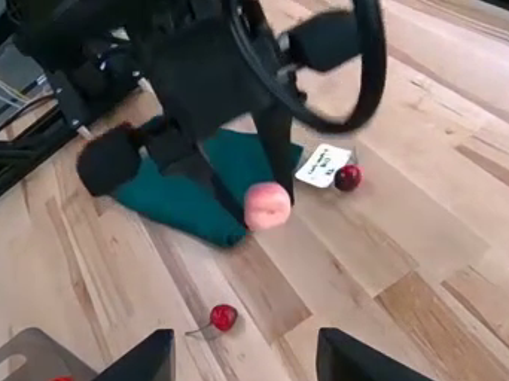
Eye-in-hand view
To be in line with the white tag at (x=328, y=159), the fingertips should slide 0.103m right.
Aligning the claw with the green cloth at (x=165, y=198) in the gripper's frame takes 0.057m left and 0.062m down.
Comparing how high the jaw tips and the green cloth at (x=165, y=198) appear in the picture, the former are lower.
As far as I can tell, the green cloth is 0.526m from the camera.
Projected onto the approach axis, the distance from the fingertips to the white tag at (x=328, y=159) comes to 0.370m.
